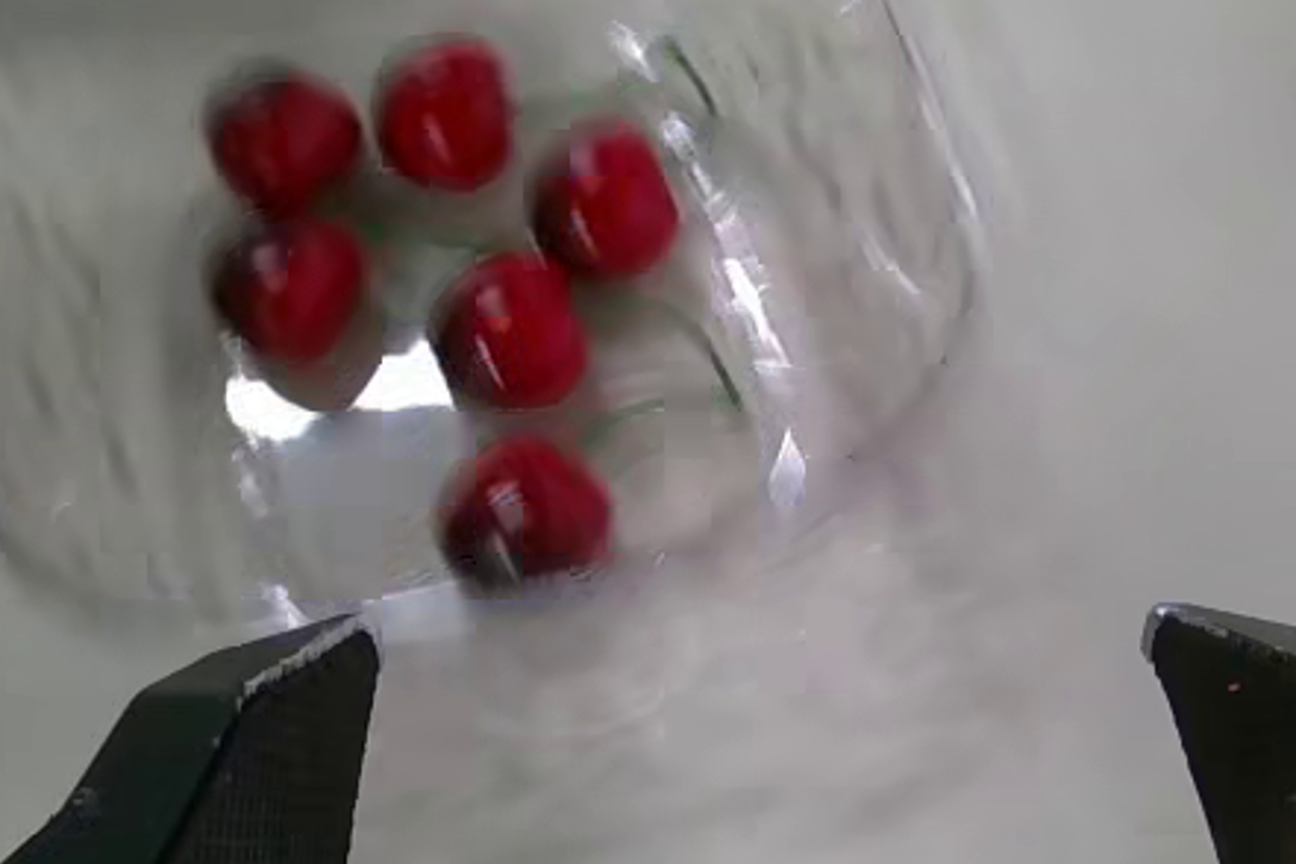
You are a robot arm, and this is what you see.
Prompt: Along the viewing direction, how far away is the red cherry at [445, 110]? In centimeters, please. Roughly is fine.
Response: 24 cm

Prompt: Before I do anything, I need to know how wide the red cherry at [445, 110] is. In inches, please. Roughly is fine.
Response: 1 in

